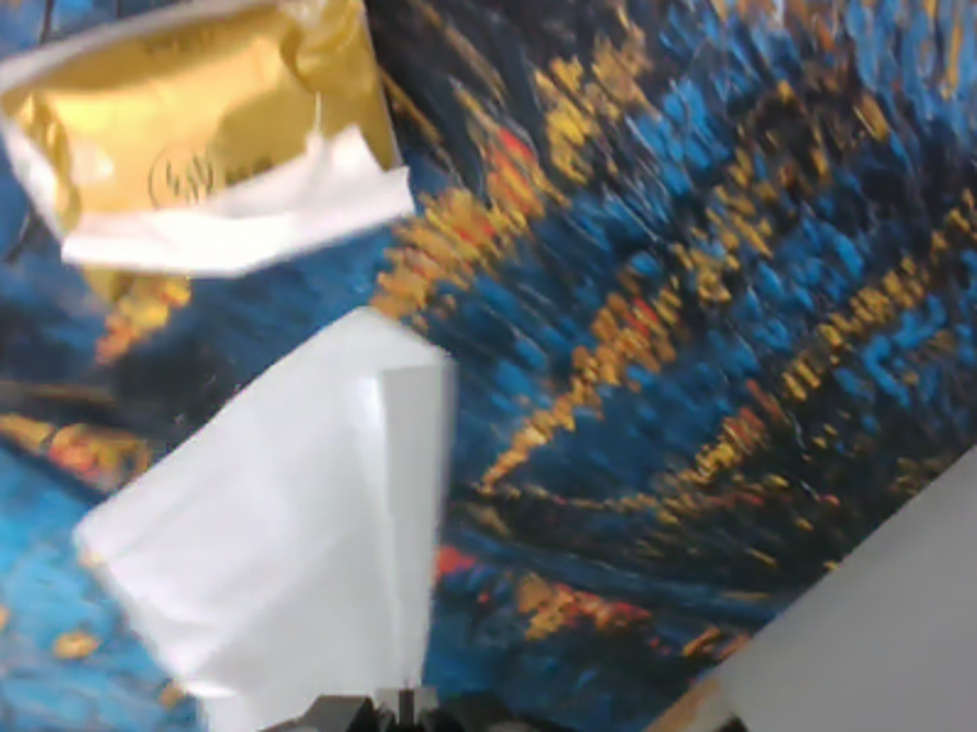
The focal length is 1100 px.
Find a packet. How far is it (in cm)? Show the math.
Pixel: (194, 123)
Opposite edges: (30, 193), (381, 85)
Size in the image = sqrt((381 - 30)^2 + (193 - 85)^2) = 367 px
True size ≈ 13.5 cm
Distance = focal length * true size / size in the image = 1100 * 13.5 / 367 = 40.5 cm
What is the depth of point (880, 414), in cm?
76.2
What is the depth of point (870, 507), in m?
0.840
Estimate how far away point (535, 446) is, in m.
0.661
